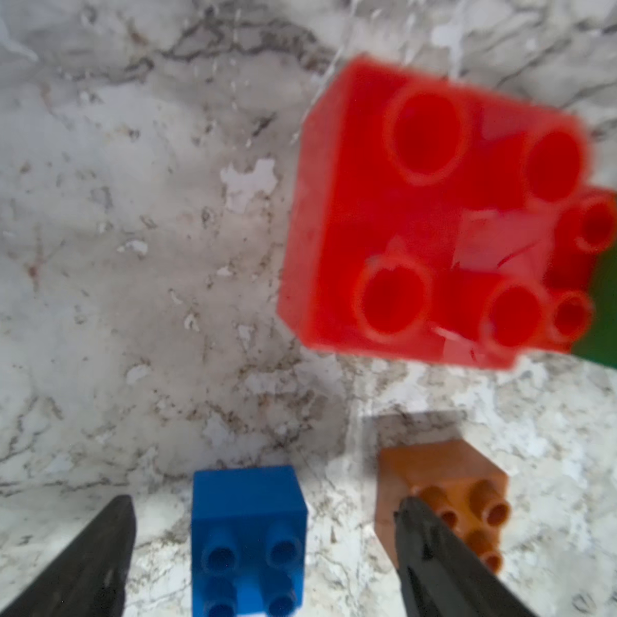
Compared with the fingertips, the blue brick at pixel (247, 533) sits off to the side by 4 millimetres left.
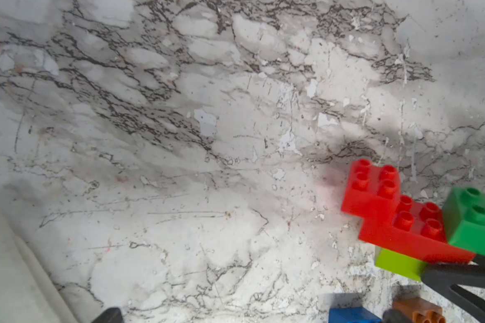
Compared with the fingertips, the longer red brick at pixel (416, 229) sits off to the side by 99 millimetres right.
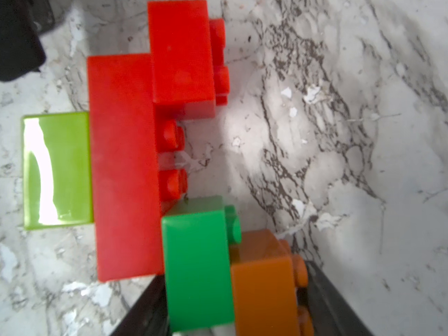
Compared with the fingertips, the dark green brick at pixel (198, 269) sits off to the side by 11 millimetres left.
